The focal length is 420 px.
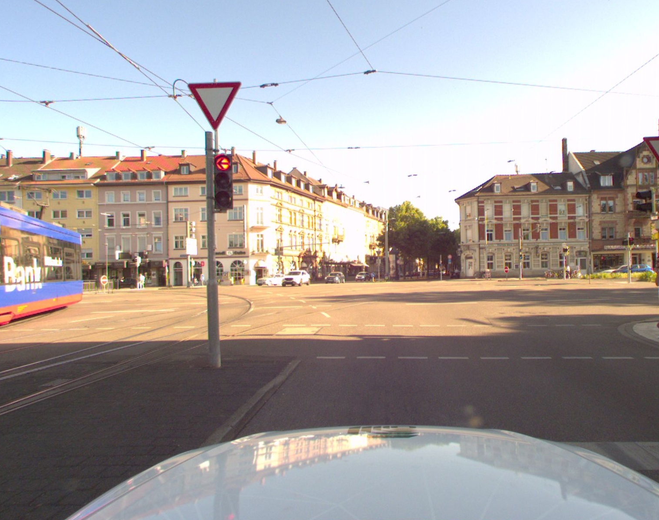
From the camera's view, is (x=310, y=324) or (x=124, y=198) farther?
(x=124, y=198)

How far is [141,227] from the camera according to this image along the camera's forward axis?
202 feet

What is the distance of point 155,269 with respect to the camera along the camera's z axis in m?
61.5

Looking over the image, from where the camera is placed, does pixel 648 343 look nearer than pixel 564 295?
Yes

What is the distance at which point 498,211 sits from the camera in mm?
55296

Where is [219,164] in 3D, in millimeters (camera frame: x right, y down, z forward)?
(-1595, -1410, 6533)

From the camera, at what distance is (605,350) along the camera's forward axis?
691 centimetres

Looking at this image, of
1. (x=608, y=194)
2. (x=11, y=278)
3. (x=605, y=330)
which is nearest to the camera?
(x=605, y=330)

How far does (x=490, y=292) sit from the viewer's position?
2225cm

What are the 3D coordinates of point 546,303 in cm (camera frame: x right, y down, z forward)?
(840, 166, 1534)

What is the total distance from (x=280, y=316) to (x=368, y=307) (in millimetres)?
3634

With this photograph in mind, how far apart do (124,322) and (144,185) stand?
53.7 meters

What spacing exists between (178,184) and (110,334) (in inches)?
2134

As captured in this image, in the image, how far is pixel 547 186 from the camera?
182 feet

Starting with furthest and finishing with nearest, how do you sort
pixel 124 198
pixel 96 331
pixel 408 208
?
1. pixel 408 208
2. pixel 124 198
3. pixel 96 331

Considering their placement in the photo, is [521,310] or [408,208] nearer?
[521,310]

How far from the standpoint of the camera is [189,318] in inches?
534

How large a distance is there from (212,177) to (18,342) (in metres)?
6.56

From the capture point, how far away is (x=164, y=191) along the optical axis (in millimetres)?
61445

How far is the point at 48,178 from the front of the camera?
210 ft

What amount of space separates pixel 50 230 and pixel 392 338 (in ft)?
44.0

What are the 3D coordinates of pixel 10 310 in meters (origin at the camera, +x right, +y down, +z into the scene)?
(-8.47, 1.35, 12.36)

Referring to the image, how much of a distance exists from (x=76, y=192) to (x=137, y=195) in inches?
343
